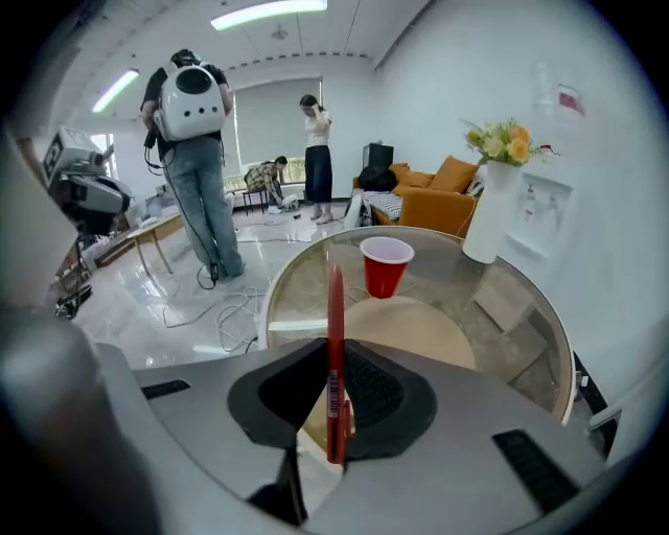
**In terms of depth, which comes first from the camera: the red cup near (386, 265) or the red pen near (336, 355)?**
the red pen

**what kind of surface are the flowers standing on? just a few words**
a round glass table

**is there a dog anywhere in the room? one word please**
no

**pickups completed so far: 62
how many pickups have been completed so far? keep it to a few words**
62 pickups

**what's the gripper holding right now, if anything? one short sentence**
it's holding a slim red object that looks like a pen or marker.

